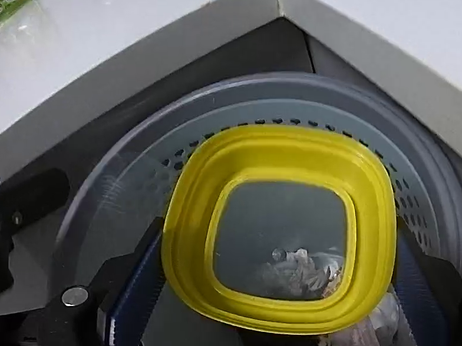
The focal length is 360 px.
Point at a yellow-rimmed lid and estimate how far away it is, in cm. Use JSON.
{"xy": [277, 170], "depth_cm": 13.4}
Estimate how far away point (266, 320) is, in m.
0.107
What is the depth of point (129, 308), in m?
0.076
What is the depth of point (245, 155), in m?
0.130
